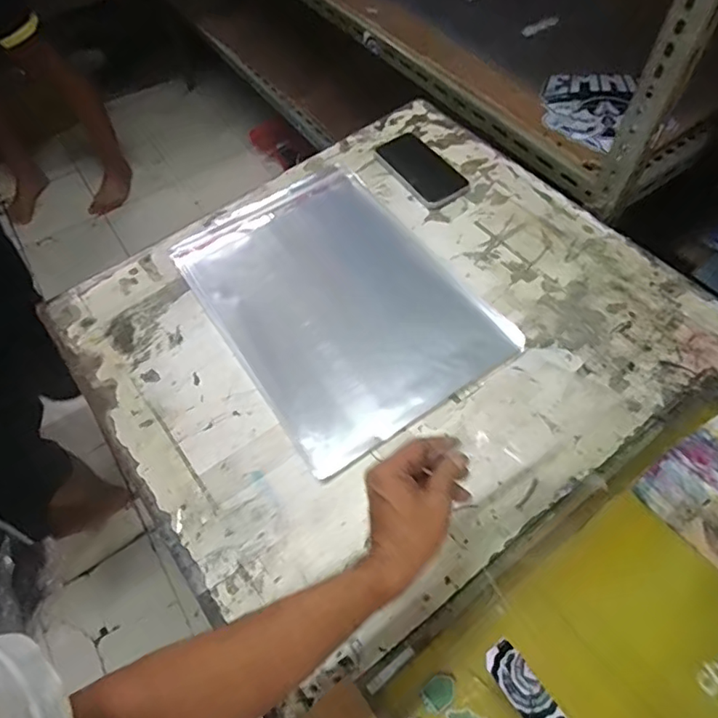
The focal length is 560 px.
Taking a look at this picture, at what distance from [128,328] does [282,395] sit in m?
0.240

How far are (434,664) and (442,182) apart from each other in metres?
0.645

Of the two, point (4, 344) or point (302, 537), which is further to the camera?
point (4, 344)

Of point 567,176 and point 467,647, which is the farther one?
point 567,176

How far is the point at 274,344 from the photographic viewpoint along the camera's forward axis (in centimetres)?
72.8

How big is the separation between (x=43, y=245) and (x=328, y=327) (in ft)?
5.169

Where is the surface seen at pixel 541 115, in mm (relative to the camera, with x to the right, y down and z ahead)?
(277, -369, 851)

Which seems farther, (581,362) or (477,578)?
(581,362)

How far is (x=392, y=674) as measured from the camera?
570 millimetres

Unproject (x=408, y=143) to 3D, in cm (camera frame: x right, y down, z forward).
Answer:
(8.0, -34.8, 90.6)

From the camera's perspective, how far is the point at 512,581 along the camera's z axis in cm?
60.3

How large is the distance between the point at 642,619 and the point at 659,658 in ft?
0.128

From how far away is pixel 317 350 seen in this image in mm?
716

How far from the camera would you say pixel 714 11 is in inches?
22.06

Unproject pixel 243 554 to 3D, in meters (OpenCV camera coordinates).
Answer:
(-0.122, 0.207, 0.595)

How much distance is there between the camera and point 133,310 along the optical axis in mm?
774

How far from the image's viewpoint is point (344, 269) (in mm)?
787

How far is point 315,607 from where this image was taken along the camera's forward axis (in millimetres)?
426

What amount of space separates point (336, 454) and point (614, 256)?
46.2 cm

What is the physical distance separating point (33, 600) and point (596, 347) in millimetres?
1339

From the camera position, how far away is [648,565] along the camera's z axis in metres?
0.653

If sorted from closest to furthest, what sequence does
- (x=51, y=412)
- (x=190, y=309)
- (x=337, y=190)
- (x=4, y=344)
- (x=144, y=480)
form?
1. (x=144, y=480)
2. (x=190, y=309)
3. (x=337, y=190)
4. (x=4, y=344)
5. (x=51, y=412)

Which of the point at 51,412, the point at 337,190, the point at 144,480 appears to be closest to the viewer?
the point at 144,480
